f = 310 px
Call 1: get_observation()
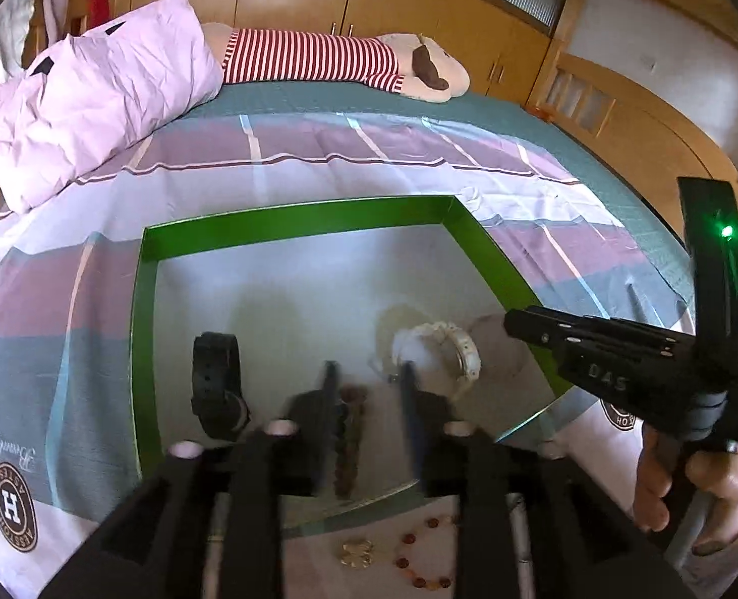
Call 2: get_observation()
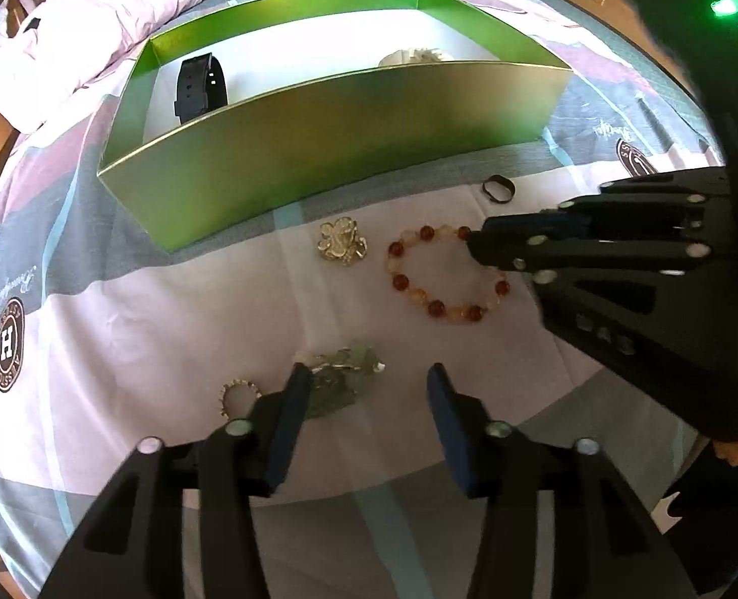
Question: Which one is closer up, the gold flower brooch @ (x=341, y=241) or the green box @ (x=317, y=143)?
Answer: green box

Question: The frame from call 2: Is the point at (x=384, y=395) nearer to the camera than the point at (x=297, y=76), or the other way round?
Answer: point at (x=384, y=395)

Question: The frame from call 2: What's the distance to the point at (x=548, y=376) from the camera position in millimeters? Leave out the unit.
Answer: 134

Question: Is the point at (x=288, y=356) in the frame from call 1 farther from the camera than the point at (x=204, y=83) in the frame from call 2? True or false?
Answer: True

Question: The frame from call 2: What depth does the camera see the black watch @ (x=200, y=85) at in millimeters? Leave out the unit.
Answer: 130

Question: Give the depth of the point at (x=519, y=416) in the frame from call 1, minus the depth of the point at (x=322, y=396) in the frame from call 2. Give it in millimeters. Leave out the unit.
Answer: 94

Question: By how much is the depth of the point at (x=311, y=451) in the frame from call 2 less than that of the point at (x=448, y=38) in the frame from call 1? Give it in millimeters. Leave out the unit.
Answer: 785

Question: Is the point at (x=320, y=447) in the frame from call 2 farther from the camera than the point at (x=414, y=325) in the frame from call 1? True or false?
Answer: False

